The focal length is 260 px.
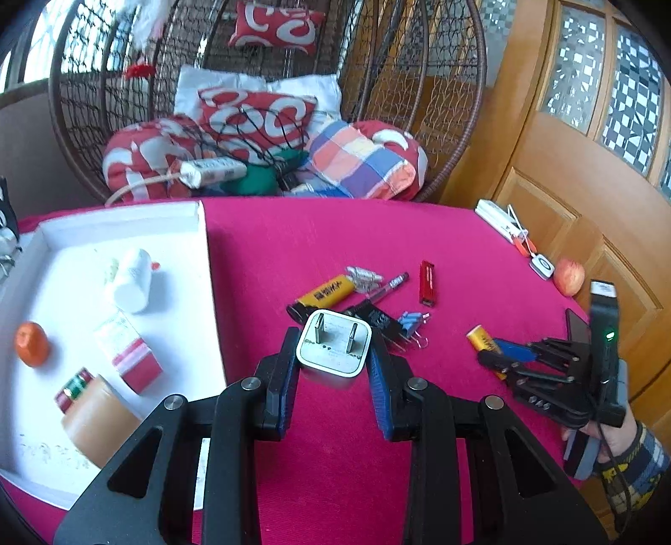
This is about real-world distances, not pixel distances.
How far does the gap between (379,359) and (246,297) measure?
181 mm

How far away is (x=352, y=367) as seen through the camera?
0.307 feet

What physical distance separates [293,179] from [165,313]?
44.1 cm

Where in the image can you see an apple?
[569,276]

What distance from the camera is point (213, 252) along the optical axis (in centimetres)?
27.5

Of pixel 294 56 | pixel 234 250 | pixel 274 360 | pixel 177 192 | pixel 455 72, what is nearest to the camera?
pixel 274 360

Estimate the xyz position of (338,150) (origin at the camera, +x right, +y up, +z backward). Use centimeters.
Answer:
(0.7, 29.6, -58.0)

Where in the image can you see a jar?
(94,415)

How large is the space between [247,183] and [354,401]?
416 millimetres

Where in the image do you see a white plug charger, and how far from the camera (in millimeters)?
(334, 350), 98 millimeters

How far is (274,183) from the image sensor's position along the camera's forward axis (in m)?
0.483

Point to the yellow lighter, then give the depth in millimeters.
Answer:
(482,337), 243 millimeters

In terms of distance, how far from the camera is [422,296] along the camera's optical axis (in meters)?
0.294

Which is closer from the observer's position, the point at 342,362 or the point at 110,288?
the point at 342,362

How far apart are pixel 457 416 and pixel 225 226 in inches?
12.99

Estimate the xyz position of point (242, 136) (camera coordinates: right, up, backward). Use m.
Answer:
(-0.262, 0.388, -0.634)

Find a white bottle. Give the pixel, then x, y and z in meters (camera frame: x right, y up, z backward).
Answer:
(132, 280), at (-0.169, -0.007, -0.167)

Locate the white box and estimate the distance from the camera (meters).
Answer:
(205,258), 0.214 meters

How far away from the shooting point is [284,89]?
0.730m

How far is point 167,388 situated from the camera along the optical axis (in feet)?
0.491

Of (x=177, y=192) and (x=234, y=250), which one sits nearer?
(x=234, y=250)

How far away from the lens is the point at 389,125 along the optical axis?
524mm

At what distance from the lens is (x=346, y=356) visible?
0.318 feet
